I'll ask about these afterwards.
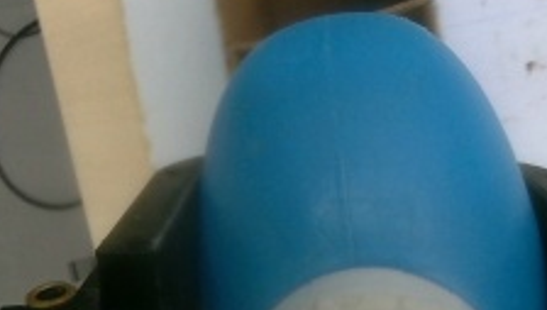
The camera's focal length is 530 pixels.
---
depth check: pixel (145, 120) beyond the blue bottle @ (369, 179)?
Yes.
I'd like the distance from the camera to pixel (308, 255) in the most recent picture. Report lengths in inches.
2.9 inches.
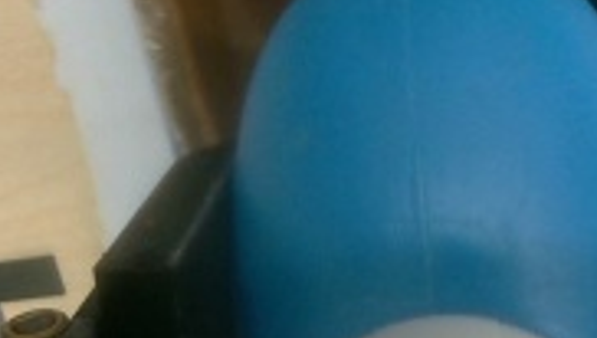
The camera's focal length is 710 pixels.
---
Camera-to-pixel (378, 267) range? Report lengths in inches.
2.9 inches.
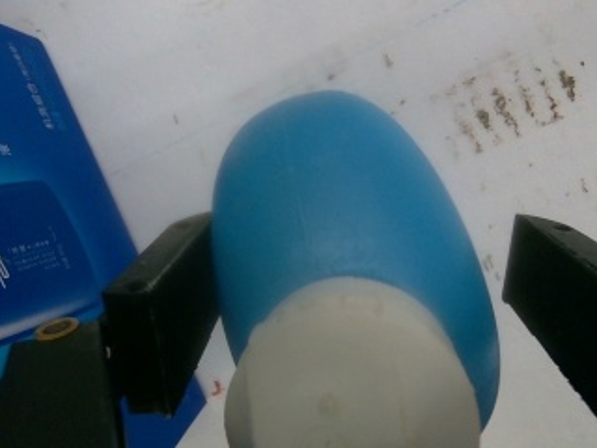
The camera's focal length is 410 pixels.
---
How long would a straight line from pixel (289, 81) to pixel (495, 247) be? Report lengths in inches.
5.8 inches.
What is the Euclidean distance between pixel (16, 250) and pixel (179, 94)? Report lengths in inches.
4.6 inches.
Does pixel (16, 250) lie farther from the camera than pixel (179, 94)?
No.
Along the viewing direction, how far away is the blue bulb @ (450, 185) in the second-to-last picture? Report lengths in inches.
2.9 inches.
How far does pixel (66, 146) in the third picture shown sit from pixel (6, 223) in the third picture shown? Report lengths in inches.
2.7 inches.
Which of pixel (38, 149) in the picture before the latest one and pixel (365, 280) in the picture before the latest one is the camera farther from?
Pixel (38, 149) in the picture before the latest one.
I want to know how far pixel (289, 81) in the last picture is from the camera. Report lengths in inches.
8.9 inches.
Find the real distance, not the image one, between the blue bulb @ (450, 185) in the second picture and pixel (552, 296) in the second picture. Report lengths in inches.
0.6 inches.
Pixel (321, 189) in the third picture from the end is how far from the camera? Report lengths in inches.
3.0 inches.
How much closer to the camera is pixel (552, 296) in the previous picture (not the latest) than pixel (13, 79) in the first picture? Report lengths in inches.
45.5 inches.
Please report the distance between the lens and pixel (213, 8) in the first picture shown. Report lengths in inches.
16.8 inches.
